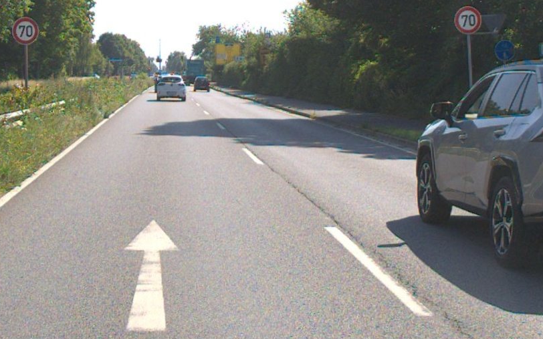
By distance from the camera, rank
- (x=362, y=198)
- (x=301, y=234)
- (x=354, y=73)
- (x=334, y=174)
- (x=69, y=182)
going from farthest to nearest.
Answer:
(x=354, y=73) → (x=334, y=174) → (x=69, y=182) → (x=362, y=198) → (x=301, y=234)

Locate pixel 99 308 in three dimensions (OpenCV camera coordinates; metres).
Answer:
(-1.15, 0.88, 7.26)

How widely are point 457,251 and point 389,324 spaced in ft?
10.9

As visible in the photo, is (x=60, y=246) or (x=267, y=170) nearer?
(x=60, y=246)

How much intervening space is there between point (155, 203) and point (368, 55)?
3877cm

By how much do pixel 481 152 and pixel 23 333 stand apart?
15.8 feet

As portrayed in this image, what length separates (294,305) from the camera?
24.6ft

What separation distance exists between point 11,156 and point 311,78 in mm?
48477

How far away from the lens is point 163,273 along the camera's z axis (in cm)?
860

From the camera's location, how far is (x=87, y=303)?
7453 mm

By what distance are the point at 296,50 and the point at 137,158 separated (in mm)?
48902

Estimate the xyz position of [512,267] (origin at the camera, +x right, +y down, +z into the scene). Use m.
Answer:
(2.01, 0.77, 9.30)

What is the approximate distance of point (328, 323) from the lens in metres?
6.94

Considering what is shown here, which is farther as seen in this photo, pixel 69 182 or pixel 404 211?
pixel 69 182

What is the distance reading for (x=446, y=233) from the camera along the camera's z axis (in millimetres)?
11148

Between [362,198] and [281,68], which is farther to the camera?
[281,68]

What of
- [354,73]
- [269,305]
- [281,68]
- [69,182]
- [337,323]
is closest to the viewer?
[337,323]

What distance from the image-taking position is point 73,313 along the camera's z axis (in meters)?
7.19

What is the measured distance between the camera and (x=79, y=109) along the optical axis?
101 feet

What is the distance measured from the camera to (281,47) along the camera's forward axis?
7764 cm

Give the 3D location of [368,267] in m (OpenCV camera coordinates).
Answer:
(0.78, 0.75, 8.90)

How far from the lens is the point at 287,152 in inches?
888

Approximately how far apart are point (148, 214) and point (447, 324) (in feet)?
18.8
